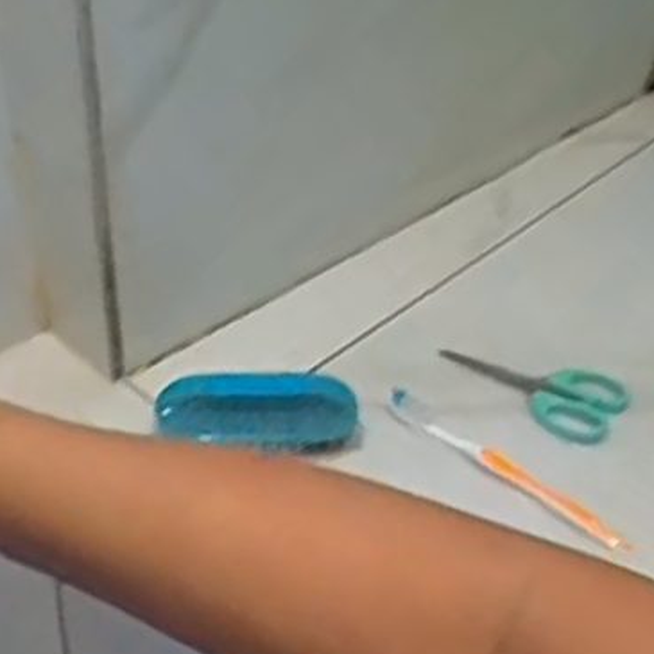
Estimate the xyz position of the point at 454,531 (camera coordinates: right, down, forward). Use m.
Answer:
(0.036, 0.058, 0.331)

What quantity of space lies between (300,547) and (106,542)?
0.192 feet

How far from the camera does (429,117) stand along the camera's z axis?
3.473ft

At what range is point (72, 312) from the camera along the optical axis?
75.6cm

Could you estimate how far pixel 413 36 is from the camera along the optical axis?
1.039 m

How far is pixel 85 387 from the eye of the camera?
0.760m

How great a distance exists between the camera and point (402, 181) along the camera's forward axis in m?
1.091

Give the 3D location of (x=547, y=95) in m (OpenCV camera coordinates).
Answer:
(0.191, -0.200, 1.048)

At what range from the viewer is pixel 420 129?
106.4 centimetres

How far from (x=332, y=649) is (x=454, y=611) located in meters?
0.036

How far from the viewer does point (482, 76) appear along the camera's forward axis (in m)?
1.040

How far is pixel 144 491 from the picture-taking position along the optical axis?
1.107 feet

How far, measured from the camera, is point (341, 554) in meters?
0.320

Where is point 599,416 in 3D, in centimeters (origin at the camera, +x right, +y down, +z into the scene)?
(16.9, 5.7, 73.6)
